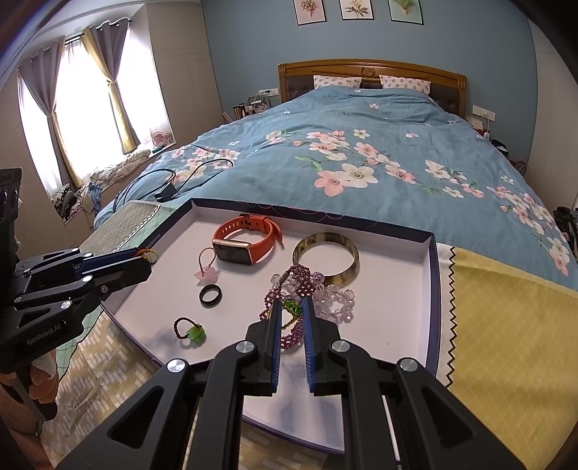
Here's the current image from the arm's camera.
Which horizontal direction does the white tray at x=396, y=310 take toward the orange watch in this image, right or left? Answer in JSON.
Answer:
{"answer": "left"}
I need to know whether the orange watch is narrow enough for fingers that open to 6.1 inches. Is it? Answer in JSON.
Answer:
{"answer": true}
